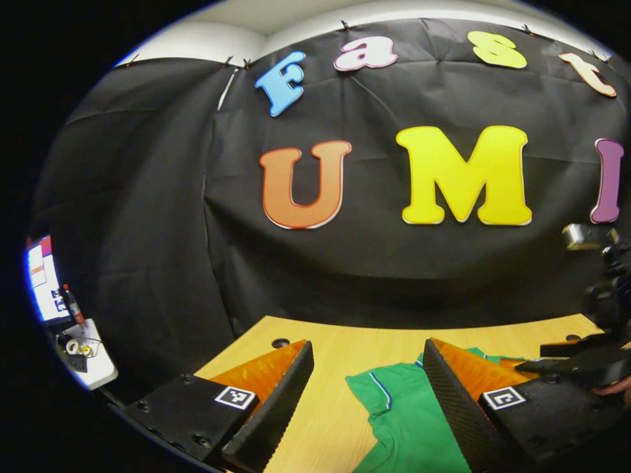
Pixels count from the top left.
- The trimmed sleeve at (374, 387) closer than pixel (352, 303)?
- Yes.
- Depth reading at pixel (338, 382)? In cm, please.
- 31.4 centimeters.
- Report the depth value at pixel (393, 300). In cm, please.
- 50.1 centimeters.
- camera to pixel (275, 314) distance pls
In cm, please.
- 63.7 centimeters.
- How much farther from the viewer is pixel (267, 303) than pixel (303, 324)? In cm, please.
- 10.3 centimeters.
